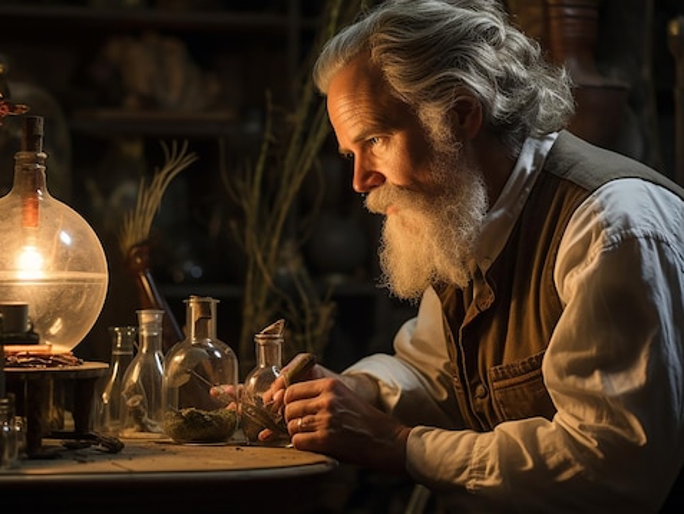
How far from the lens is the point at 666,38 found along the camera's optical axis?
492 centimetres

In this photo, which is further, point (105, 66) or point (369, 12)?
point (105, 66)

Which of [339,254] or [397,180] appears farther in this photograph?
[339,254]

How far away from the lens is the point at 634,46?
436 centimetres

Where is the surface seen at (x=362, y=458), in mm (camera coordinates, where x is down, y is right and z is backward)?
(303, 30, -2229)

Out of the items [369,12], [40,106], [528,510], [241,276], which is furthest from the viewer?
[241,276]

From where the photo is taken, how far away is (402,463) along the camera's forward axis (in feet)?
7.38

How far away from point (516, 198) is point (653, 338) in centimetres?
44

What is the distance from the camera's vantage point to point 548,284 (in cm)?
233

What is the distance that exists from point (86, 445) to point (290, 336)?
6.11 feet

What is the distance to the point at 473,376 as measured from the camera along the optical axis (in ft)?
8.24

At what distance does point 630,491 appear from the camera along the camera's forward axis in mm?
2119

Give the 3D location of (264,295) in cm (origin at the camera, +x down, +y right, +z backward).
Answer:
(10, -21, -394)

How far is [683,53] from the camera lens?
4.00 metres

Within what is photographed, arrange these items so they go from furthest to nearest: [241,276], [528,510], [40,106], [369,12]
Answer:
[241,276] > [40,106] > [369,12] > [528,510]

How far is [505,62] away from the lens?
2.54 m

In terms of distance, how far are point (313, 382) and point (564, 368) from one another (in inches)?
15.3

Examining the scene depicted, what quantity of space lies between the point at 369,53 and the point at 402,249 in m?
0.36

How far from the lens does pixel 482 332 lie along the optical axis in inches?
97.7

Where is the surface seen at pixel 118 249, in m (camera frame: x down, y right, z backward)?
(-0.02, -0.47, -3.10)

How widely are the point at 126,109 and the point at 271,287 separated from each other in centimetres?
107

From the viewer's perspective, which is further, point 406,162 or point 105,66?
point 105,66

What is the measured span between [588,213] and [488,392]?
0.38m
